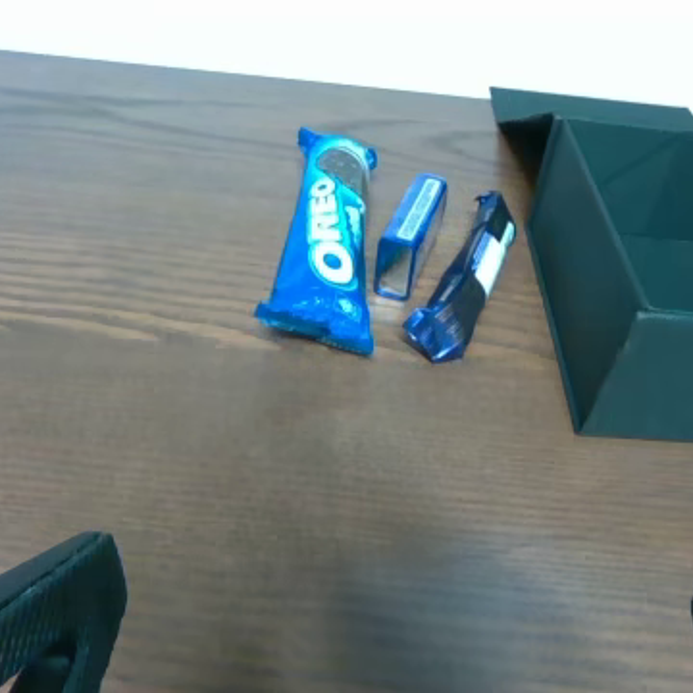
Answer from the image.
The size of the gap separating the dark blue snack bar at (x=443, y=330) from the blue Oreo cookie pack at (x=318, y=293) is 1.7 cm.
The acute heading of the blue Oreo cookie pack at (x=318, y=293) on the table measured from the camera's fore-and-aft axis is 2 deg.
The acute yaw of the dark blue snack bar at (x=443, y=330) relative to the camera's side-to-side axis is 63 deg.
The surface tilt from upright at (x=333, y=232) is 81 deg.
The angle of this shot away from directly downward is 46 deg.
